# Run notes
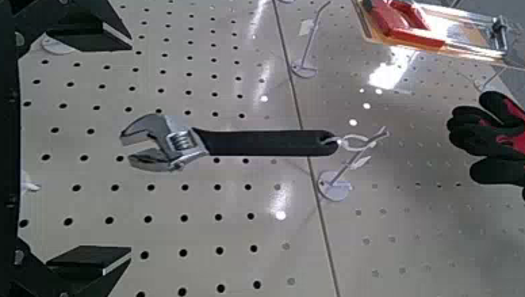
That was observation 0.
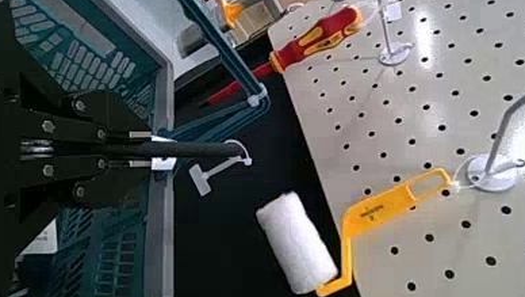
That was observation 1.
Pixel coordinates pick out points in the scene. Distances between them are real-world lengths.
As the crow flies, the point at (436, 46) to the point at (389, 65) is 5.1 centimeters.
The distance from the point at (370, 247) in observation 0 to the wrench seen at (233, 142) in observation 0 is 17.1 centimeters.
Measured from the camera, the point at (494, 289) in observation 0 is 27.7 centimeters away.
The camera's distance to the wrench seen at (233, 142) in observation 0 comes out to 20.3 centimeters.
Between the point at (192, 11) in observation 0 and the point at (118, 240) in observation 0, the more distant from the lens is the point at (192, 11) in observation 0.
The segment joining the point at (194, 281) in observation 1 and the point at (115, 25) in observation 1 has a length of 29.9 centimeters.
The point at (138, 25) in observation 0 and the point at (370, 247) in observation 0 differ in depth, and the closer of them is the point at (370, 247) in observation 0.
